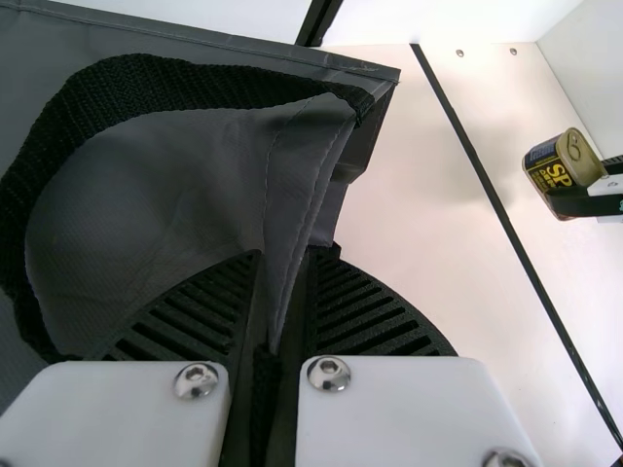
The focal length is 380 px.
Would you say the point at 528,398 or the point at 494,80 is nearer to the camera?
the point at 528,398

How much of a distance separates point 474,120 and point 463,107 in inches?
0.93

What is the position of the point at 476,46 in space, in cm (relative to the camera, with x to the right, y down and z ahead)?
(26.6, -29.2, 60.6)

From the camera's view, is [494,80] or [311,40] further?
[494,80]

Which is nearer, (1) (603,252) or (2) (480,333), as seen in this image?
(2) (480,333)

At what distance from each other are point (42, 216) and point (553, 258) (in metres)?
0.565

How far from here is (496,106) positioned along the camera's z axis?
57.1 cm

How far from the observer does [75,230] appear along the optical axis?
0.697 ft

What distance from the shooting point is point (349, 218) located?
0.406 metres

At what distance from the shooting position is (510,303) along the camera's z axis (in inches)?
17.69

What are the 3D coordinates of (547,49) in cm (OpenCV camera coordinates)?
(42.0, -31.8, 66.8)

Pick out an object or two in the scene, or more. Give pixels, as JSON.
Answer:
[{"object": "black carry handle", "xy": [147, 84]}]

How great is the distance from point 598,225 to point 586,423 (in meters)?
0.299

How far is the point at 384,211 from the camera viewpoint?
0.425 meters

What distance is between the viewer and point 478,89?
569mm

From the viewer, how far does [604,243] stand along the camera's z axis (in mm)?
564

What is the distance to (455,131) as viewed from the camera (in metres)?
0.515

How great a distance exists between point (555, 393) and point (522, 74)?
49.4 centimetres
